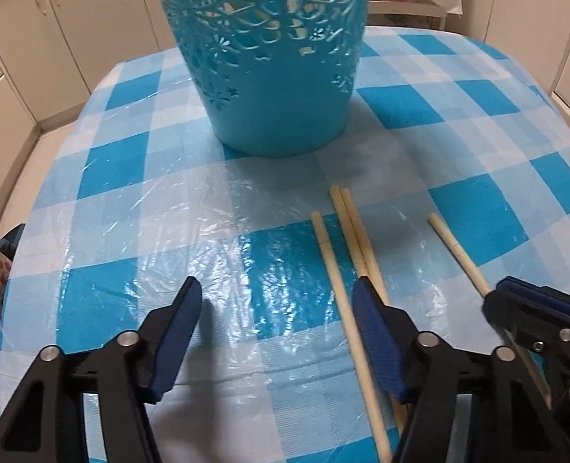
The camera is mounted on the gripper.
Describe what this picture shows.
Black gripper fingers reach over a blue and white checked tablecloth with several thin pale sticks lying on it and a teal container with a cut-out pattern standing behind them.

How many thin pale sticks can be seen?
Four sticks.

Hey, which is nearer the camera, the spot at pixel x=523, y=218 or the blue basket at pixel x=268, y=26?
blue basket at pixel x=268, y=26

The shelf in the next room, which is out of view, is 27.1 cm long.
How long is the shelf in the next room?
27.1 cm

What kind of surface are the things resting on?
They are on a table covered with a shiny blue and white checked cloth.

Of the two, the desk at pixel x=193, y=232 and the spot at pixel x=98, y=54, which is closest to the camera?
desk at pixel x=193, y=232

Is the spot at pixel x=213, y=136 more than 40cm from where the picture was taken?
no

